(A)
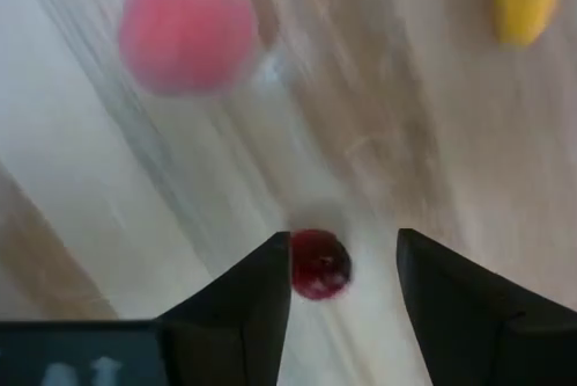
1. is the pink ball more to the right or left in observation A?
Left
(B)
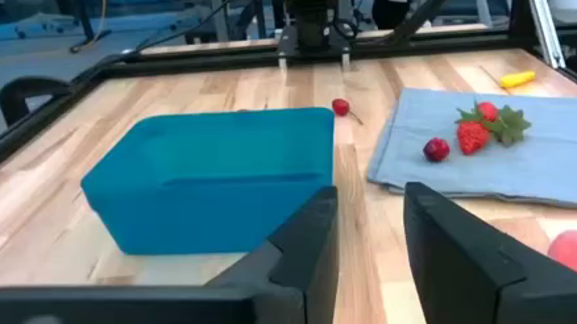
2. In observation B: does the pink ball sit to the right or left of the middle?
Right
